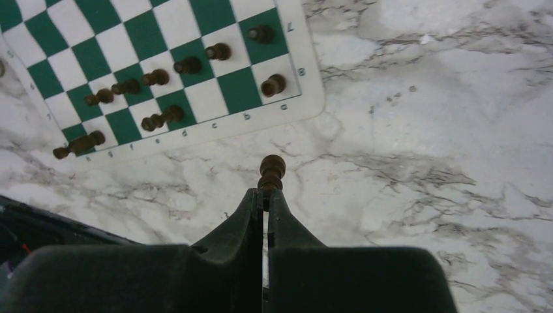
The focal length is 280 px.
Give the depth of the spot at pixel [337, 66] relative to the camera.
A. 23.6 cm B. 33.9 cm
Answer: A. 23.6 cm
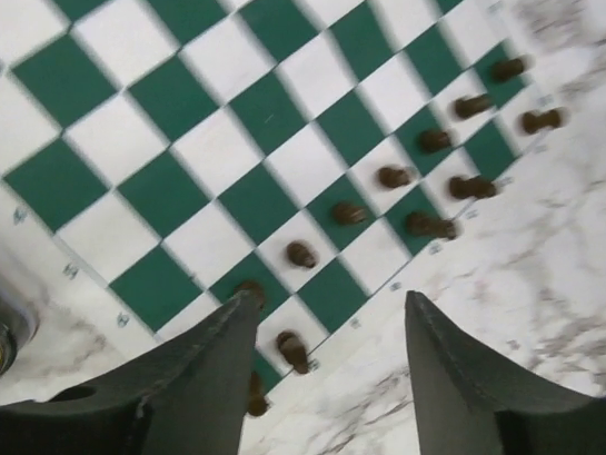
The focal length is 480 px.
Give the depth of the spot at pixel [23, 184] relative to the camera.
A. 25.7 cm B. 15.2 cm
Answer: A. 25.7 cm
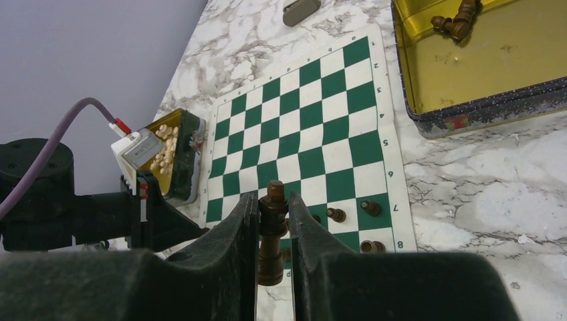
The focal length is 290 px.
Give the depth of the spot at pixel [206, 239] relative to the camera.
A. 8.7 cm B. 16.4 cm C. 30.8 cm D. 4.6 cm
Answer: A. 8.7 cm
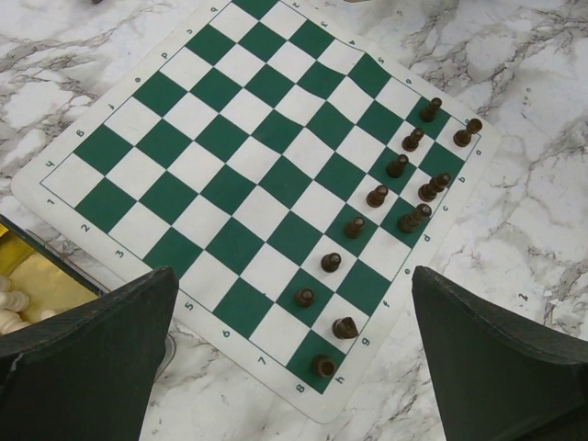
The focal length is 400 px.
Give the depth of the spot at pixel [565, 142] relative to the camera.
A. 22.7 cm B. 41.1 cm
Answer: B. 41.1 cm
